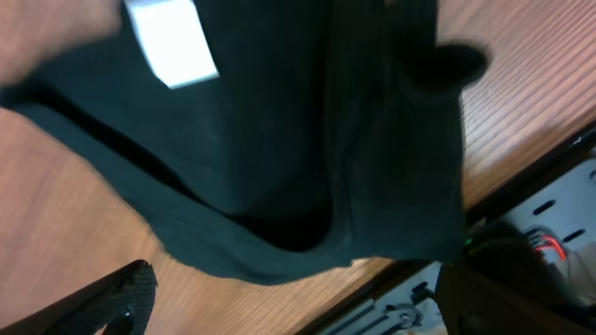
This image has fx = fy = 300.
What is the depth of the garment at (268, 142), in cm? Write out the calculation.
Physical span ≈ 29.8 cm
Endpoints: (62, 142), (461, 142)
Span in pixels = 461 - 62 = 399 px
Depth = focal length · physical span / span in pixels = 300 · 29.8 / 399 = 22.4 cm
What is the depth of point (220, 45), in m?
0.192
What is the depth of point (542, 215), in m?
0.224
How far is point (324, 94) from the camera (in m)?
0.203
